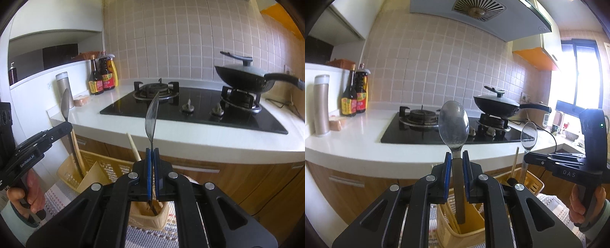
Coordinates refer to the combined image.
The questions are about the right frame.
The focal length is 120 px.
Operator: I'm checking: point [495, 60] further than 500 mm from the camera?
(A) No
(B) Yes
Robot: (B) Yes
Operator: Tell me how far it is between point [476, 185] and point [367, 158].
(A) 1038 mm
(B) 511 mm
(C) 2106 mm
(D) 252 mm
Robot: (D) 252 mm
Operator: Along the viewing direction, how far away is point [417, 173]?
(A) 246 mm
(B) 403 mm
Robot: (A) 246 mm
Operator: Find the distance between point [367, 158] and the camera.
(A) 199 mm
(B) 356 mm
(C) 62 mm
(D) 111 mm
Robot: (A) 199 mm
